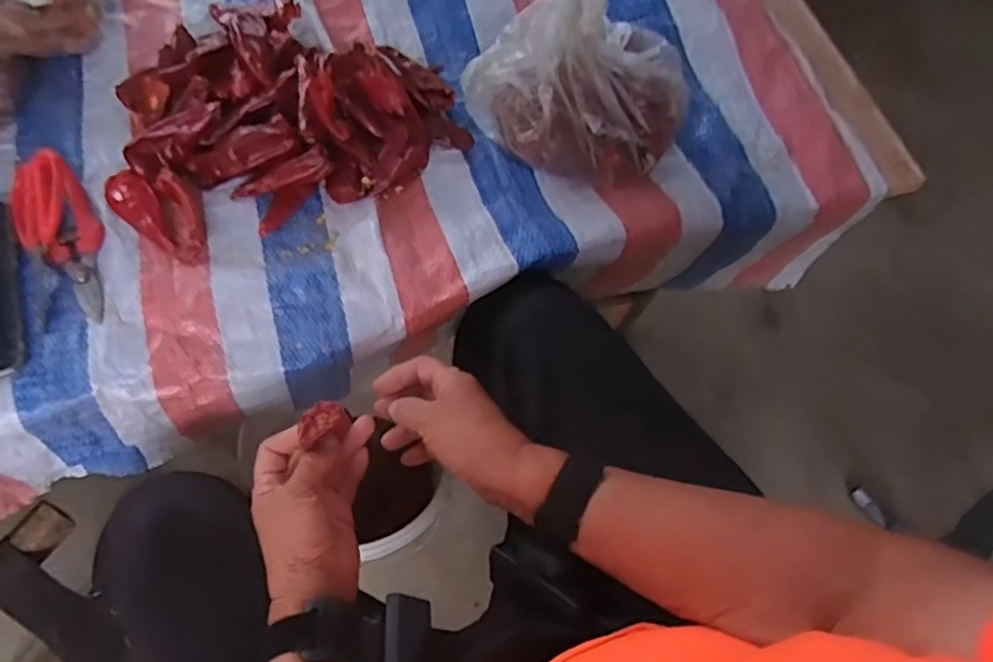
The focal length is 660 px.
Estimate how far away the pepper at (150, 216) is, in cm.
56.5
